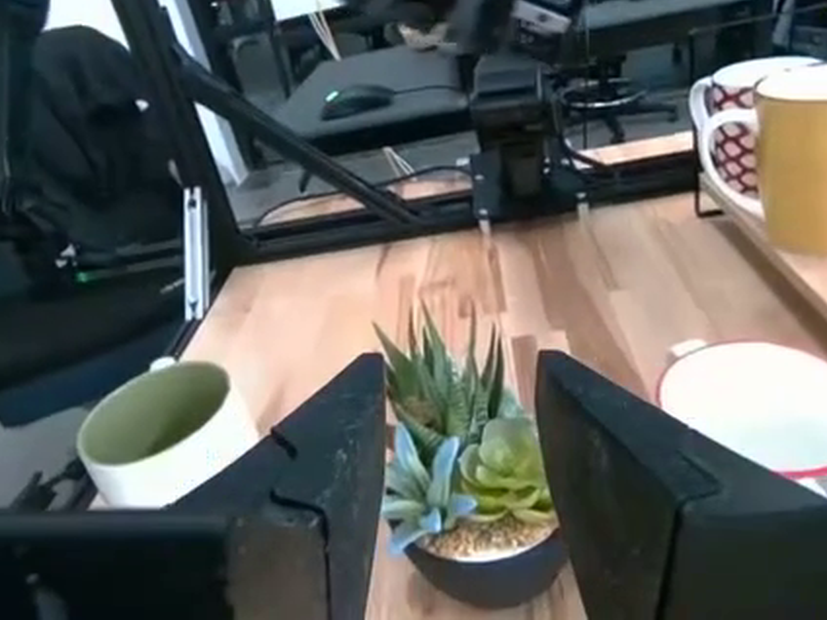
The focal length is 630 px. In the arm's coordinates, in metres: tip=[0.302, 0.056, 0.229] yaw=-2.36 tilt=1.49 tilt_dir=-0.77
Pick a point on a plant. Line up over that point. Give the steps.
Plant: pixel (422, 503)
Spot straight below the gripper: below the image
Gap right in the image: about -0.034 m
Gap up in the image: about 0.124 m
Image right, in the arm's axes = (cos(yaw), sin(yaw)) = (cos(-2.36), sin(-2.36)) = (-0.710, -0.704)
Image up, in the arm's axes = (-sin(yaw), cos(yaw)) = (0.704, -0.710)
Move = gap right * image right + gap up * image up = -0.034 * (-0.710, -0.704) + 0.124 * (0.704, -0.710) = (0.111, -0.064) m
New position = tip + move = (0.302, 0.056) + (0.111, -0.064) = (0.413, -0.008) m
Length of the move = sqrt(0.111^2 + (-0.064)^2) = 0.128 m
Lined up already (within 0.02 m)? 0.128 >= 0.02, so no
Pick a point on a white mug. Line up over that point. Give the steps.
White mug: pixel (769, 398)
Spot straight below the gripper: below the image
Gap right in the image: about 0.135 m
Gap up in the image: about 0.155 m
Image right, in the arm's axes = (cos(yaw), sin(yaw)) = (cos(-2.36), sin(-2.36)) = (-0.710, -0.704)
Image up, in the arm's axes = (-sin(yaw), cos(yaw)) = (0.704, -0.710)
Move = gap right * image right + gap up * image up = 0.135 * (-0.710, -0.704) + 0.155 * (0.704, -0.710) = (0.013, -0.205) m
New position = tip + move = (0.302, 0.056) + (0.013, -0.205) = (0.315, -0.149) m
Length of the move = sqrt(0.013^2 + (-0.205)^2) = 0.205 m
Lined up already (within 0.02 m)? 0.205 >= 0.02, so no
